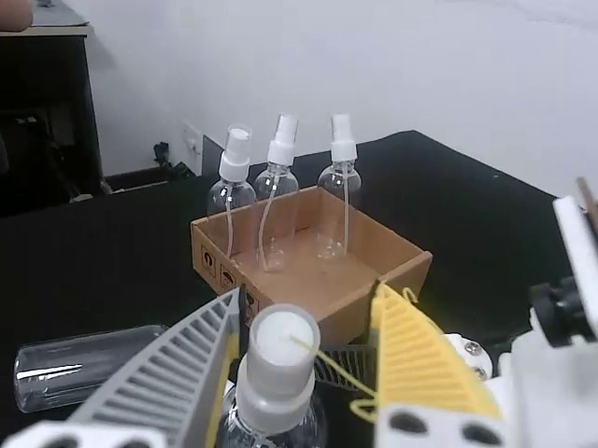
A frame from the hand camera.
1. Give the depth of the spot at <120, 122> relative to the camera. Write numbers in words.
one hundred sixty-one centimetres
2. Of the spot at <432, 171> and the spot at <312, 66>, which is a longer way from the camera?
the spot at <312, 66>
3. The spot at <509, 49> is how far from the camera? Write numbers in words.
sixty-one centimetres
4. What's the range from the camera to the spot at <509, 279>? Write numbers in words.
forty-five centimetres
